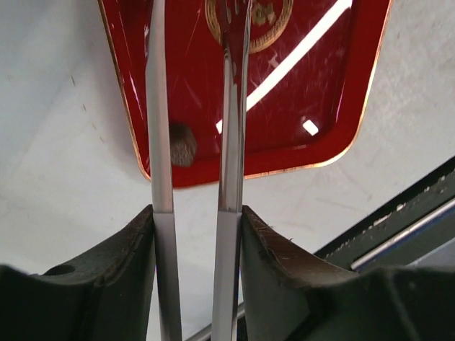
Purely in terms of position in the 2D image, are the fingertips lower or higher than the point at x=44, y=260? The fingertips are higher in the 2D image.
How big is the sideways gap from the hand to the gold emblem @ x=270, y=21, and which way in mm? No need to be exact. That's 45mm right.
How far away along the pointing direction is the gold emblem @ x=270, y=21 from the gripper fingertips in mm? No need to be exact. Close to 118mm.
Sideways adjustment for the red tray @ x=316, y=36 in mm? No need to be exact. Roughly 79mm right.
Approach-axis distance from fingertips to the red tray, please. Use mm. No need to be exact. 122mm.
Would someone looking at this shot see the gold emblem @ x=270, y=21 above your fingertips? Yes.
